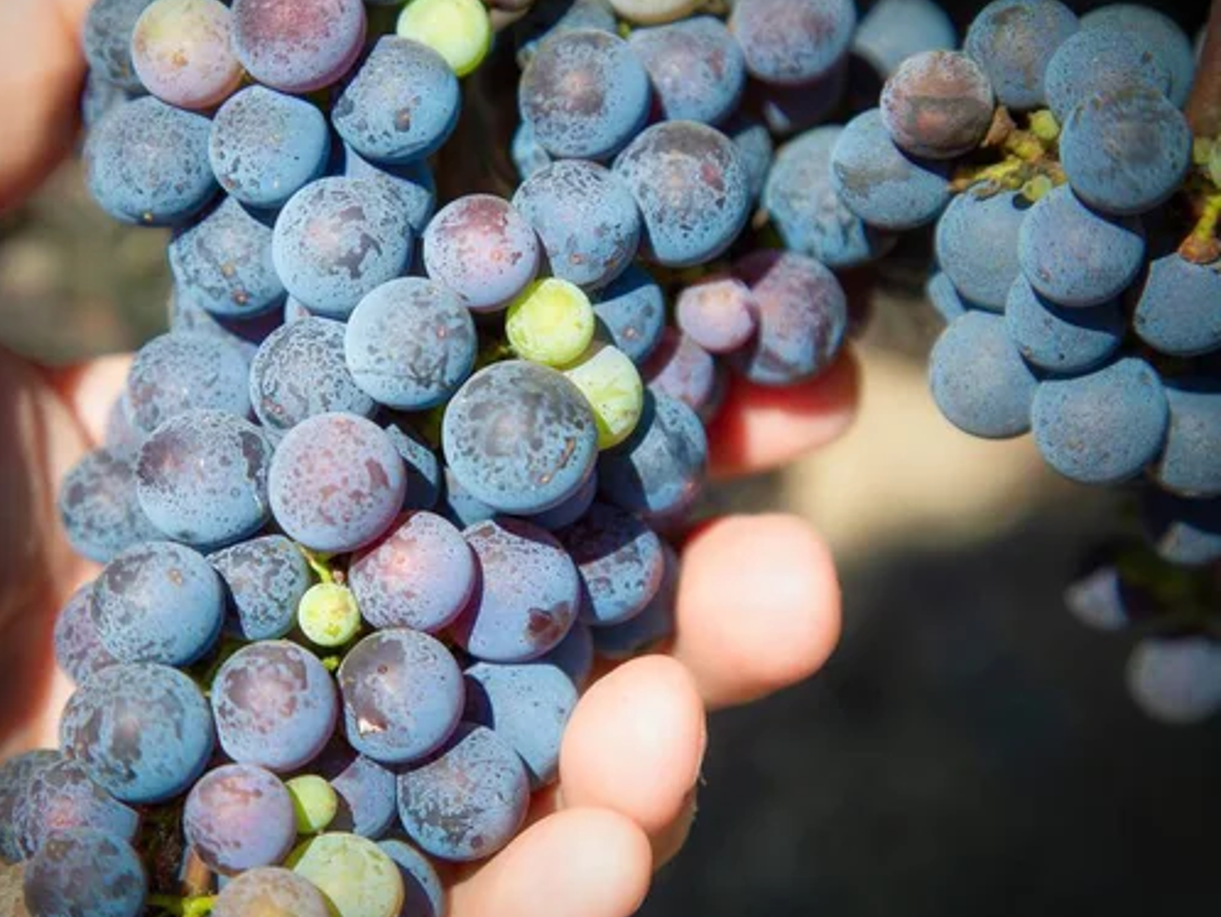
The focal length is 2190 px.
Tell me how far into the scene the single grape at (138,731) sits, measured from the camera.
A) 10cm
B) 5cm
C) 20cm
Answer:
C)
